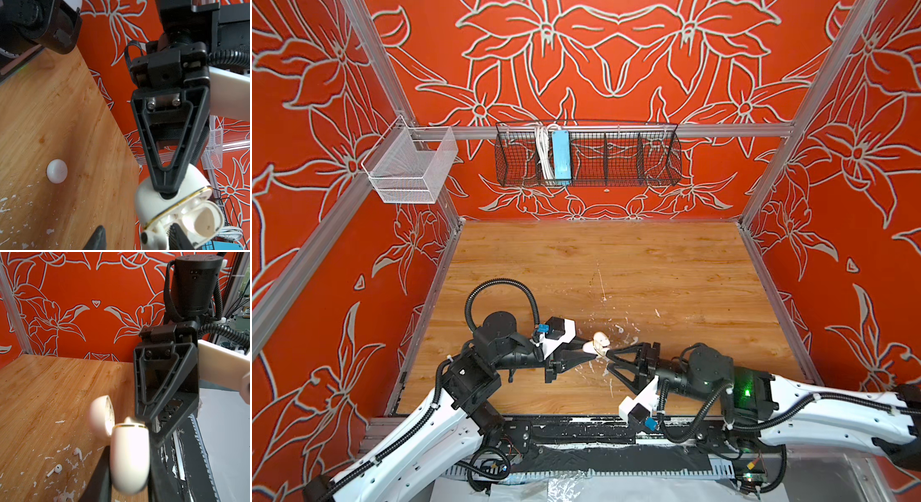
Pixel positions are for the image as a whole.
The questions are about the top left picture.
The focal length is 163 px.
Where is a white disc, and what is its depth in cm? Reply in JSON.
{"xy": [57, 171], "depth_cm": 34.8}
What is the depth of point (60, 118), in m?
0.412
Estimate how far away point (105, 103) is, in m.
0.676
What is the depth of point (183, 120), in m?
0.137
